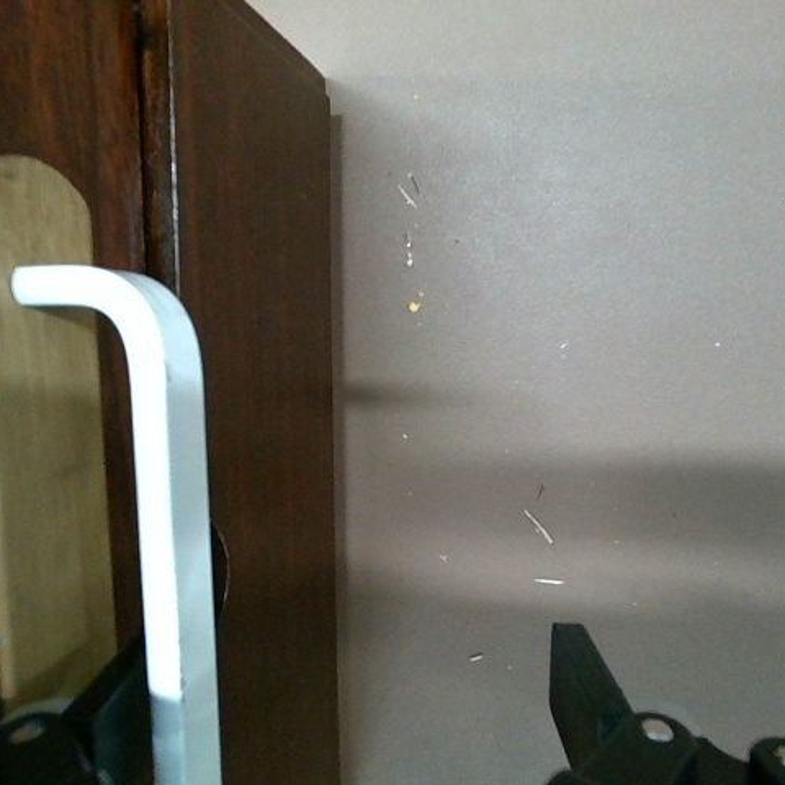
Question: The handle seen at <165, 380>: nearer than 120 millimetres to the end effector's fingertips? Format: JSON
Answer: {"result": true}

